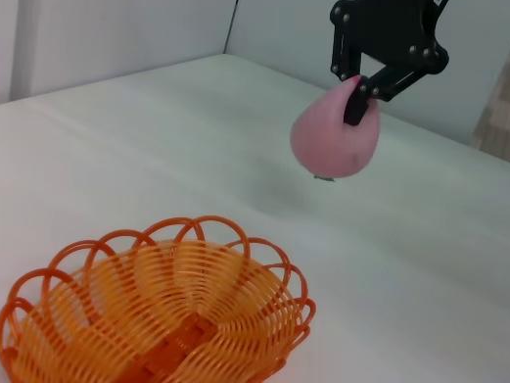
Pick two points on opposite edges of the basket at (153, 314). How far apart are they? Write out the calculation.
Physical span: about 15.9 cm
Edge pixels: (7, 299), (310, 299)
Span in the image = 310 - 7 = 303 px
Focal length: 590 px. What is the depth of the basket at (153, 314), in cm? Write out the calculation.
Depth = focal length * physical span / span in the image = 590 * 15.9 / 303 = 31.0 cm
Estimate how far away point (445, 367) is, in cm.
37.8
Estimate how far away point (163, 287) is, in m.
0.340
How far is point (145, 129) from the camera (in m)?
0.580
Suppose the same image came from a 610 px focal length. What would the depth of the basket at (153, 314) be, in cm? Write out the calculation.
Depth = focal length * physical span / span in the image = 610 * 15.9 / 303 = 32.0 cm
